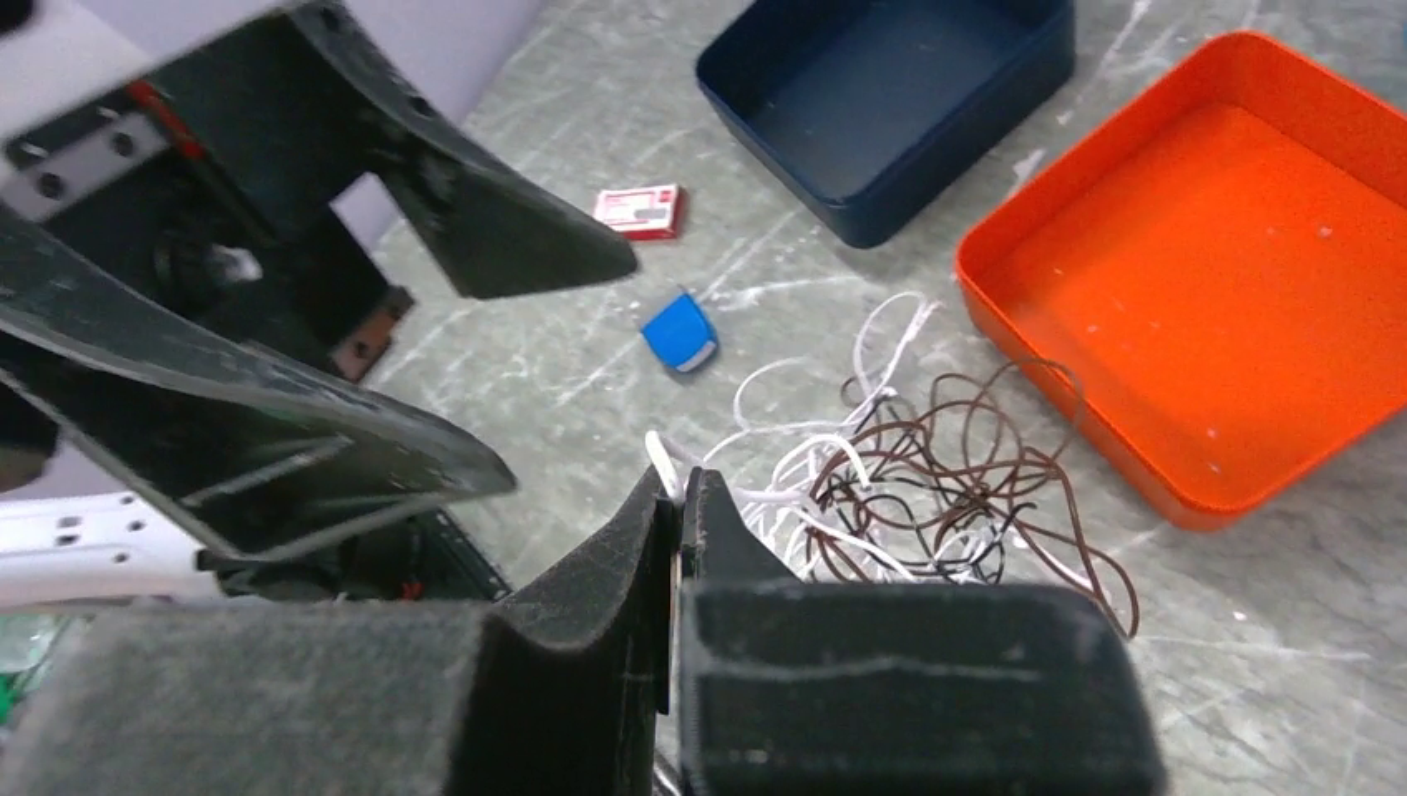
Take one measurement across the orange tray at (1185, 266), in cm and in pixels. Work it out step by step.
Actual size: about 19.2 cm
Edges: (1112, 120), (1360, 435)
Apparent size = sqrt((1360 - 1112)^2 + (435 - 120)^2) = 401 px
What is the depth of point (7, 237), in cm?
14.0
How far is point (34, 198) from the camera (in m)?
0.160
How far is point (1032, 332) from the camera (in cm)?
40.7
